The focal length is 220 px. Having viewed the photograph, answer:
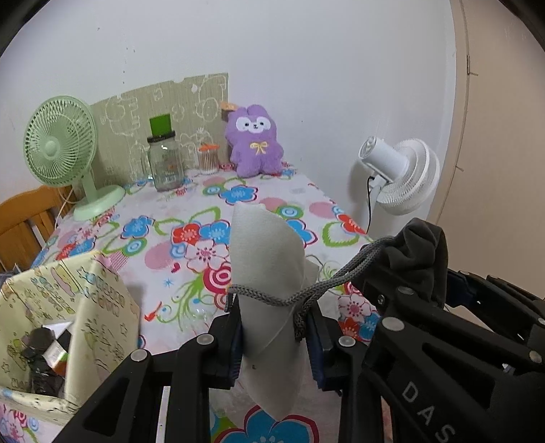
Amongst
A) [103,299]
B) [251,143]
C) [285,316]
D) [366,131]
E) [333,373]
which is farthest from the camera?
[366,131]

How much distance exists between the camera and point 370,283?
0.309 feet

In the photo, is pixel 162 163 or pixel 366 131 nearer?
pixel 162 163

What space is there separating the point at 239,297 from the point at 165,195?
47.1cm

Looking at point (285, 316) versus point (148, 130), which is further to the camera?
point (148, 130)

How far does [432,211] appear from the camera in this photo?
1.026 meters

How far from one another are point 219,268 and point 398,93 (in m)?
0.912

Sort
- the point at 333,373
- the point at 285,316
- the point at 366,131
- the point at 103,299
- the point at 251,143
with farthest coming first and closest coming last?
the point at 366,131
the point at 251,143
the point at 103,299
the point at 285,316
the point at 333,373

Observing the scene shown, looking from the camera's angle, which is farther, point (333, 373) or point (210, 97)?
point (210, 97)

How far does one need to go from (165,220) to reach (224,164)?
1.039 ft

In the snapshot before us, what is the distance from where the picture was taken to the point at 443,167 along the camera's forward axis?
0.897 meters

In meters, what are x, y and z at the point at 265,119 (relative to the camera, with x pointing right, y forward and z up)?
(-0.019, 0.564, 0.283)

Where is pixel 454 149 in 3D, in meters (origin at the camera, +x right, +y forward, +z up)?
(0.920, 0.805, 0.397)

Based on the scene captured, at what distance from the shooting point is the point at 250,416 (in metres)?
0.131

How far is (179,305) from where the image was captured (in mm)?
232

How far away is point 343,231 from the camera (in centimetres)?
35.4

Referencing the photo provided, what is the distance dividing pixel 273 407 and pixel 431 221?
1.331 meters

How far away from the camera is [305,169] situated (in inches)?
29.95

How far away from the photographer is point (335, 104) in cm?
66.0

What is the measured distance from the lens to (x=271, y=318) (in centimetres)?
8.6

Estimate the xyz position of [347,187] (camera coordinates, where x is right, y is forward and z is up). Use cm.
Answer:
(30.3, 85.5, 14.1)

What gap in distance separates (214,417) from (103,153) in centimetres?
71.6

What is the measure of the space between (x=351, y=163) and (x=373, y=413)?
857mm
